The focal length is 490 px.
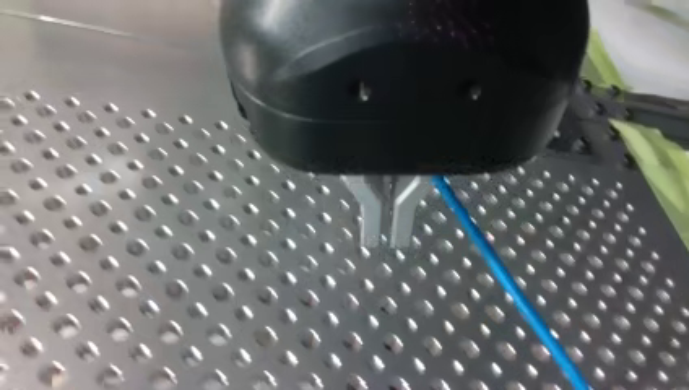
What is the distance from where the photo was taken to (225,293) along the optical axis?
9.04 inches

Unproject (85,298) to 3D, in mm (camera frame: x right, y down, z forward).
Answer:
(-113, 37, 211)

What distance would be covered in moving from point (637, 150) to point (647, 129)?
4.0 cm

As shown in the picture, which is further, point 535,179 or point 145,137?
point 535,179

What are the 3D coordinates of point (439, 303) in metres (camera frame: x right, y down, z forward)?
(0.046, 0.048, 0.256)

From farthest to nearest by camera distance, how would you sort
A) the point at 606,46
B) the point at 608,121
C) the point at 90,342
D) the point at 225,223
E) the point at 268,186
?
the point at 606,46 → the point at 608,121 → the point at 268,186 → the point at 225,223 → the point at 90,342

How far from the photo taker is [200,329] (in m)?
0.215

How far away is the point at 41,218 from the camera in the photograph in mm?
228

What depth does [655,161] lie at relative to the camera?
384 mm

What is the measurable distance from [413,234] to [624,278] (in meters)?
0.136

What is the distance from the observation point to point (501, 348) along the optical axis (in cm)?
24.8

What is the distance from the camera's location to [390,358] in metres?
0.230

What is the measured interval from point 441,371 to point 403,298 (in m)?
0.040

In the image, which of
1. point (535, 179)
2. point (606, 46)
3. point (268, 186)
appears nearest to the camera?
point (268, 186)

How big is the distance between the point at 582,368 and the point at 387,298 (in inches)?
4.19

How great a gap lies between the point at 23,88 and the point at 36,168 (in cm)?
6.0

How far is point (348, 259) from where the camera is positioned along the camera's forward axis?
0.258 metres

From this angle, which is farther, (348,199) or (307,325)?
(348,199)

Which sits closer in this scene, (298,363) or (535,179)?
(298,363)

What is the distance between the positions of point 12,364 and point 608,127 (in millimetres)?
422

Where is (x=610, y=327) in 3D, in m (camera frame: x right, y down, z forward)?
(0.144, 0.065, 0.275)

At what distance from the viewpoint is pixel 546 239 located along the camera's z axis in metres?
0.305

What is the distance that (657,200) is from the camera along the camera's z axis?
1.180 feet
